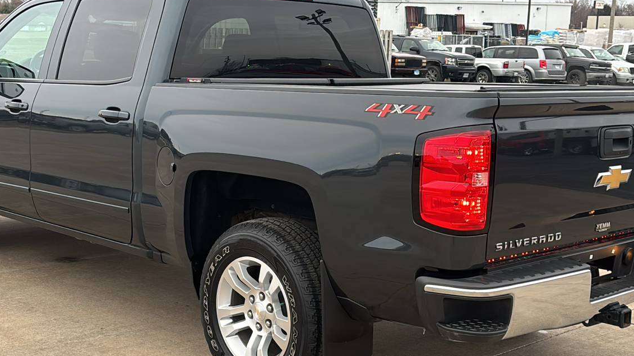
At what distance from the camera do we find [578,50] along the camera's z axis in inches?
1281

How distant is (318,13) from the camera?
5098mm

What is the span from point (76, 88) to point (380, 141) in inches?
88.0

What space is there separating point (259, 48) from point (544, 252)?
7.01 ft

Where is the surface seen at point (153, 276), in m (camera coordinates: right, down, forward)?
(-1.16, 0.70, 5.84)

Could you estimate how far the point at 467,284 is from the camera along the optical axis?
3.03 m

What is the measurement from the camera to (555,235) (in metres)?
3.39

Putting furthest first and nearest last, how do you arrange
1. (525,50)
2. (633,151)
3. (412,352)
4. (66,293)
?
(525,50) > (66,293) > (412,352) > (633,151)

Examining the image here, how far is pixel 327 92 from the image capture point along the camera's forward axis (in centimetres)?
346

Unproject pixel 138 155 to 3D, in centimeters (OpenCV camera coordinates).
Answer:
(-92, -12, 424)

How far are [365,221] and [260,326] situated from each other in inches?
34.6

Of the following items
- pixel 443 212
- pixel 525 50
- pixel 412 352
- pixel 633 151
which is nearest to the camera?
pixel 443 212

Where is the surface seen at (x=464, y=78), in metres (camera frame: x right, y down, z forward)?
(5.72, -3.88, 32.49)

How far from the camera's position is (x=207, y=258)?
398cm

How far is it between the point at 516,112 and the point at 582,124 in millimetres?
422

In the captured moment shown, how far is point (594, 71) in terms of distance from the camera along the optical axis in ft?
99.6

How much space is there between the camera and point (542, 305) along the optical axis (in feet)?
10.3

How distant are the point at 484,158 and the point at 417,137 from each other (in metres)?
0.25

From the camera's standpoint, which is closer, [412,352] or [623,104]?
[623,104]

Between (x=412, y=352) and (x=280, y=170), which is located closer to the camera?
(x=280, y=170)

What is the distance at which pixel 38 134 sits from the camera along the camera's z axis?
4867 millimetres

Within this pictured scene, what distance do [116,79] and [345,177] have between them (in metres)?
1.82

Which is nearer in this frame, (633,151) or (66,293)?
(633,151)
